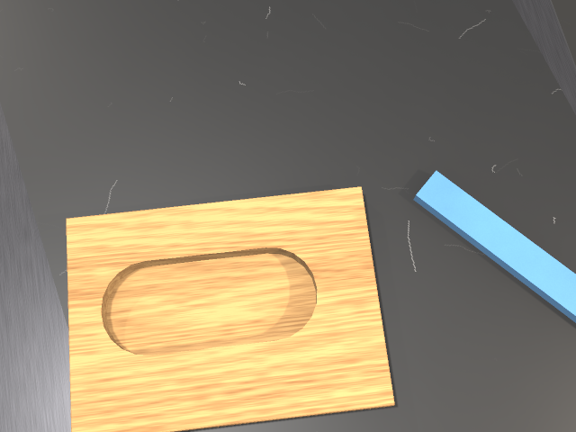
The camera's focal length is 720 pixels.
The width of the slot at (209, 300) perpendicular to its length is 5.4cm.
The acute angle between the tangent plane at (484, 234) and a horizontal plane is 0°.
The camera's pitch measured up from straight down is 17°.
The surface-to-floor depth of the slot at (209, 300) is 1.4cm.
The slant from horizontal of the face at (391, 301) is 0°.
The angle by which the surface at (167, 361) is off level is 0°.
